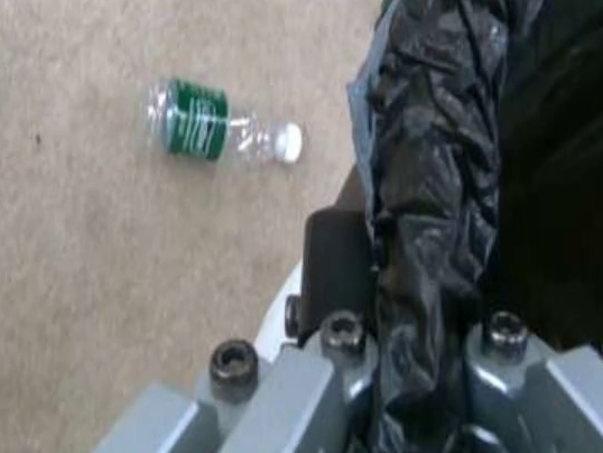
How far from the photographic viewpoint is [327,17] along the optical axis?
77.5 cm

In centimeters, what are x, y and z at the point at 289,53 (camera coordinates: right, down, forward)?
(-1.3, -17.1, 71.6)

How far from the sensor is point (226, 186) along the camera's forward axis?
596mm

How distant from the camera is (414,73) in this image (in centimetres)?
10.9

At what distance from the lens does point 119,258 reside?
1.710 ft

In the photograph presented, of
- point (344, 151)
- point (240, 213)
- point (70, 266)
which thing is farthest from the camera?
point (344, 151)

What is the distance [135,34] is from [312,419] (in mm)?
618

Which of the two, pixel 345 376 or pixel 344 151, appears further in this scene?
pixel 344 151

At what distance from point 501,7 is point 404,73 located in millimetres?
23

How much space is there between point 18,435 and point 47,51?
304mm

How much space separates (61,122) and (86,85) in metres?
0.047

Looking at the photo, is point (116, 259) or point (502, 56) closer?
point (502, 56)

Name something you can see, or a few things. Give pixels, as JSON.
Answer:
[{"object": "clear green-labelled bottle", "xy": [219, 123]}]

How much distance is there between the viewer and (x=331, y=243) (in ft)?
0.402

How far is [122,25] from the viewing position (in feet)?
2.089

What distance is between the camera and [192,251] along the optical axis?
1.805 feet

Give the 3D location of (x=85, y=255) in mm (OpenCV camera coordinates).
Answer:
(-195, 19, 512)

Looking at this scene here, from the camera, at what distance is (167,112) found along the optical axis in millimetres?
543
